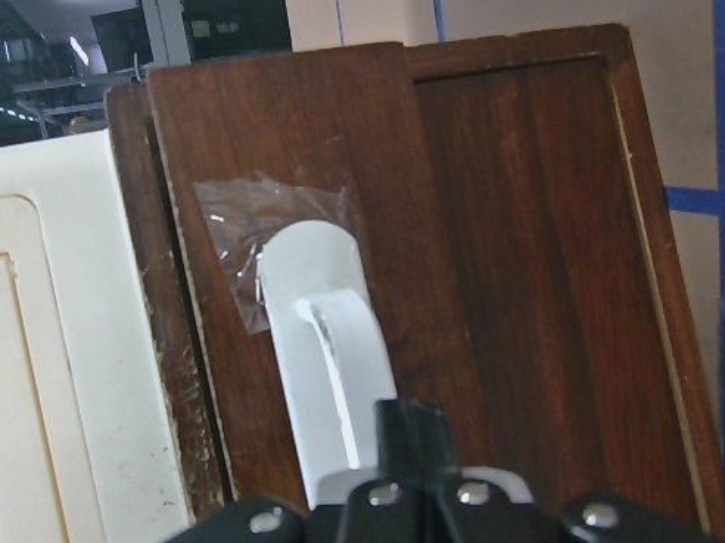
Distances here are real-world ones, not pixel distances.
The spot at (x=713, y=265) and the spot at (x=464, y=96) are 11 cm apart.
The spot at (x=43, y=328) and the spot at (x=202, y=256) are 6 cm apart.
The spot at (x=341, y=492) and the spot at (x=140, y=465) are 12 cm apart.
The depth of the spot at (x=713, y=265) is 26 cm.
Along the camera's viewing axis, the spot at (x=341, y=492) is 14 cm out.
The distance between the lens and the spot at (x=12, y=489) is 23 cm.
